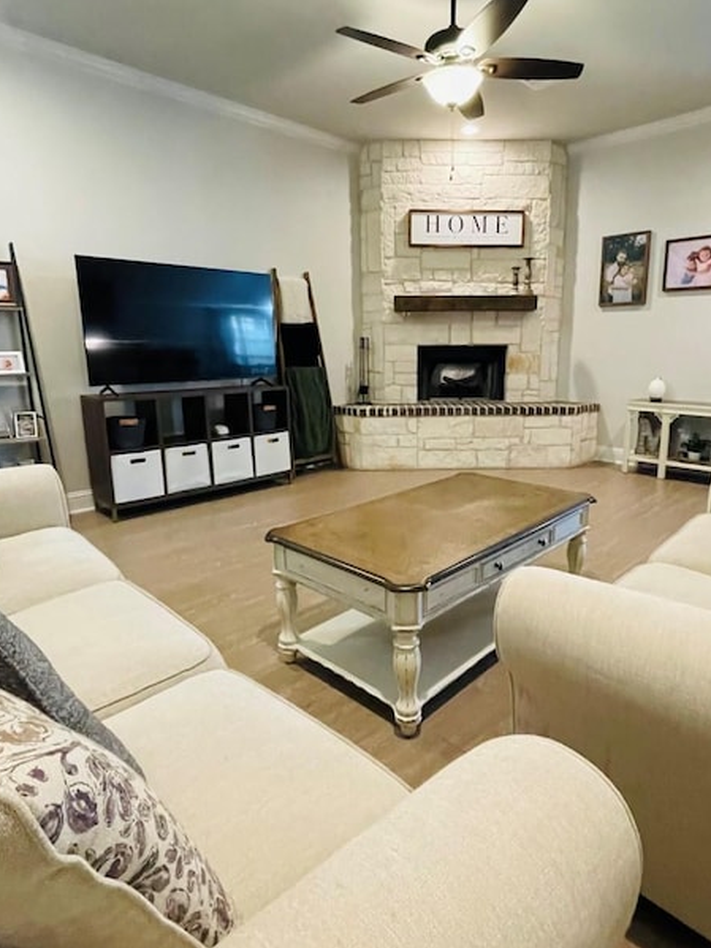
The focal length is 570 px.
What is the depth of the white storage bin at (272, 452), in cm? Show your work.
Edge pixels: (272, 433), (272, 477)
True size: about 33.9 cm
Size in pixels = 477 - 433 = 44 px
Distance = focal length * true size / size in pixels = 570 * 33.9 / 44 = 439.2 cm
